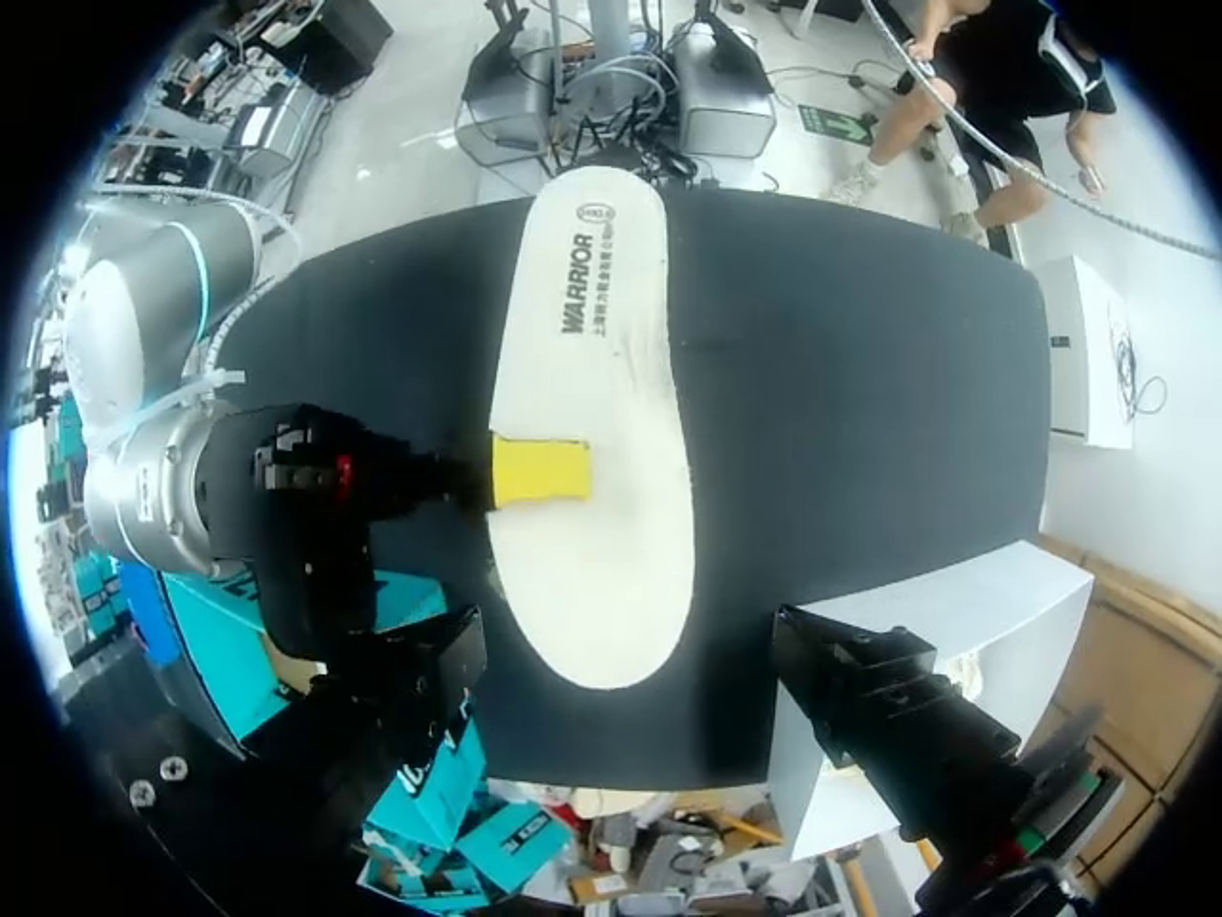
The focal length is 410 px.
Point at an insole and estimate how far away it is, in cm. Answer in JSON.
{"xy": [583, 402], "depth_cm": 15.8}
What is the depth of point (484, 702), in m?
0.389
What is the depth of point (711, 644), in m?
0.366
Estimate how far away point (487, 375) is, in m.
0.325
